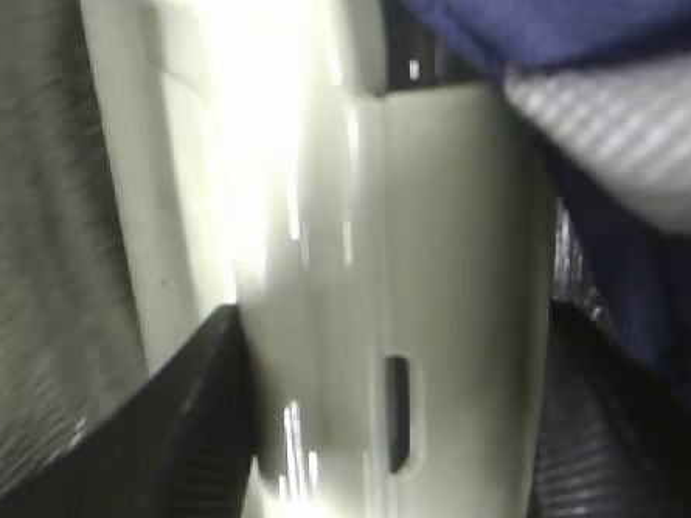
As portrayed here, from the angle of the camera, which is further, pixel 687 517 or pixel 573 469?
pixel 573 469

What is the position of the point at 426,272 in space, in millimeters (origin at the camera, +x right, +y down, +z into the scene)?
(9, 2, 86)

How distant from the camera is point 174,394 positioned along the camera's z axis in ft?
0.303

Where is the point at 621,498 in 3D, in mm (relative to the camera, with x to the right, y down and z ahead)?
(29, 25, 81)

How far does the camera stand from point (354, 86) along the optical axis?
0.078m

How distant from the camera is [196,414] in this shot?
91 mm

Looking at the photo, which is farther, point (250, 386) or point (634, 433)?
point (250, 386)

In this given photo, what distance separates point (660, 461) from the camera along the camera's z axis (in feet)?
0.247

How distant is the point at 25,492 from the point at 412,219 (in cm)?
4.6

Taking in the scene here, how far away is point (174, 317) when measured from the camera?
14.3cm

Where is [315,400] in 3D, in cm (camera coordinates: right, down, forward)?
(-0.4, 1.8, 9.9)

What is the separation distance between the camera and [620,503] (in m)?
0.082

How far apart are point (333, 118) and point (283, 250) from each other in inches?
0.74

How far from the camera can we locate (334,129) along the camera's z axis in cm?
8.2

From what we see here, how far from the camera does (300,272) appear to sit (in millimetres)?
92

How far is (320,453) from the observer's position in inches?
4.03

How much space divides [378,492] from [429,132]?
0.157 ft

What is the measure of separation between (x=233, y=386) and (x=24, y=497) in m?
0.034

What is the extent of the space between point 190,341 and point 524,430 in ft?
0.153
